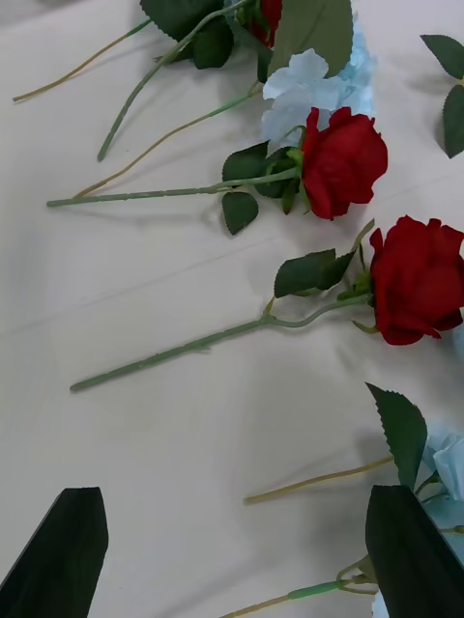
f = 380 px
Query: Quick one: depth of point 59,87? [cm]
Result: Roughly 44.2 centimeters from the viewpoint.
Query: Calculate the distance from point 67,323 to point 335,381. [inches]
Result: approx 9.0 inches
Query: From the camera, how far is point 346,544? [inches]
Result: Depth: 9.8 inches.
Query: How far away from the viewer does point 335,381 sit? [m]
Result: I'd say 0.288 meters.
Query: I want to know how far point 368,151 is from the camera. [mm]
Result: About 281 millimeters from the camera.
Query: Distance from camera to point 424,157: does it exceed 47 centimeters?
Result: no
